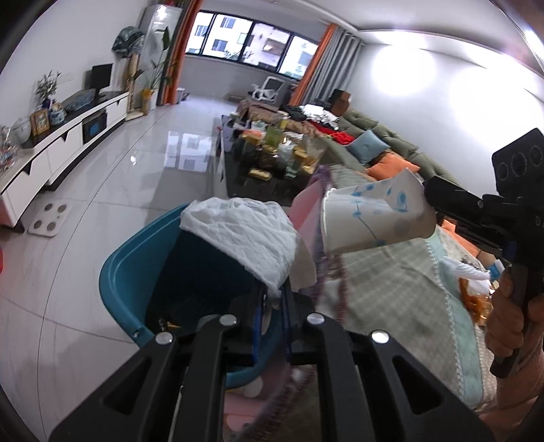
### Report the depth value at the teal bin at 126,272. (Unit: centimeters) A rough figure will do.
18 cm

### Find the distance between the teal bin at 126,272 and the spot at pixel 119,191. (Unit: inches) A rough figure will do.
50 in

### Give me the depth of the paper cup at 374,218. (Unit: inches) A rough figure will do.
4 in

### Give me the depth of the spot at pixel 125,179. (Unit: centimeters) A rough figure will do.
117 cm

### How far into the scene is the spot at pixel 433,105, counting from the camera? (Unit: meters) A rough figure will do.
1.55 m

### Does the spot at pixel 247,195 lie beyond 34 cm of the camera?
yes

